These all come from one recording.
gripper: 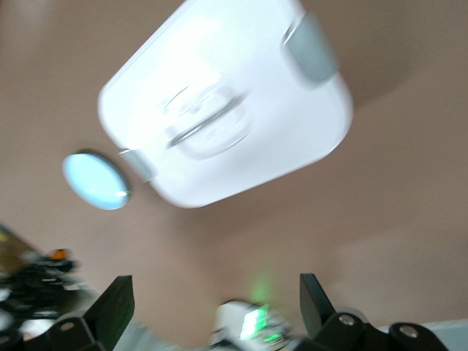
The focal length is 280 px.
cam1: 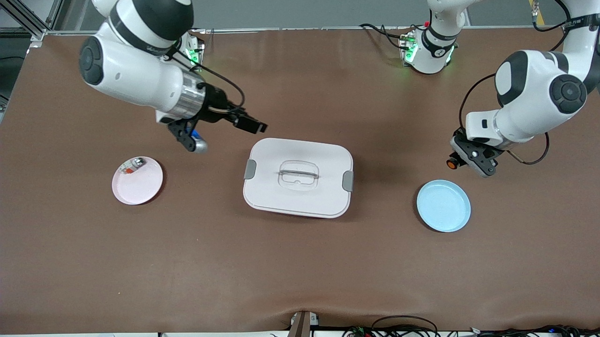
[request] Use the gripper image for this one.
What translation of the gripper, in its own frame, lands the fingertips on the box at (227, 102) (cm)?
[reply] right by 0.2 / up by 13.1 / forward by 21.3
